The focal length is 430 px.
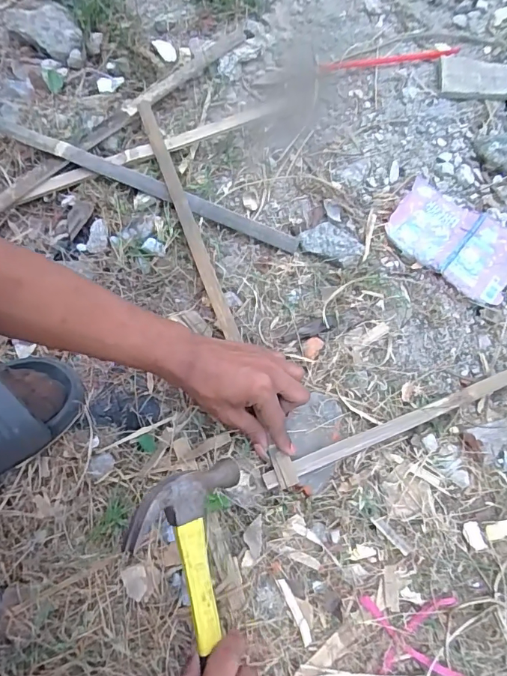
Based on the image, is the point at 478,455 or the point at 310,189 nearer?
the point at 478,455

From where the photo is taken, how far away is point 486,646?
1.258 feet

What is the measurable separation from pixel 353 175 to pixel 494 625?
510 millimetres

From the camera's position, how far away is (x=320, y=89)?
0.60 metres

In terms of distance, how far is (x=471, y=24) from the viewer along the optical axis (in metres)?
0.62

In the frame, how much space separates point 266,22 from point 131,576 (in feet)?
2.36

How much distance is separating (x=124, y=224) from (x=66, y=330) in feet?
0.78

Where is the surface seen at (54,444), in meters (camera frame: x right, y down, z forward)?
(-0.217, 0.117, 0.468)

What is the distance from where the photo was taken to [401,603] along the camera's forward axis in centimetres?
39.5

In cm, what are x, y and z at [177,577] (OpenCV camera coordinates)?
(-7.4, 23.4, 41.2)

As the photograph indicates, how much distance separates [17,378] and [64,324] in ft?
0.63

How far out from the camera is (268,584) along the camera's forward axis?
40.9cm

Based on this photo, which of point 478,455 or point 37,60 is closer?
point 478,455

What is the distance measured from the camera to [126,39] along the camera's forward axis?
61.8 cm

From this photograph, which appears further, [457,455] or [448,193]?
[448,193]

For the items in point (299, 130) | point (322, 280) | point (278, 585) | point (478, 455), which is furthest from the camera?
point (299, 130)

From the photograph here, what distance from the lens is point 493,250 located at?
52.0 centimetres

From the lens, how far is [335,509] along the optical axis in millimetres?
417

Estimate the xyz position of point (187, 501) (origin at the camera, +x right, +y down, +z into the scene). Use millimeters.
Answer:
(-49, 121, 315)

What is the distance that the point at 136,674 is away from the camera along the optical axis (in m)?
0.39

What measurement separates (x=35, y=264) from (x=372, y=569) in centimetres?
39.7

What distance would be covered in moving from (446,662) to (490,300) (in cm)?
37.0

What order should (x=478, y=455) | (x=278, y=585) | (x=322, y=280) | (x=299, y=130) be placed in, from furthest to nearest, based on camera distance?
1. (x=299, y=130)
2. (x=322, y=280)
3. (x=478, y=455)
4. (x=278, y=585)
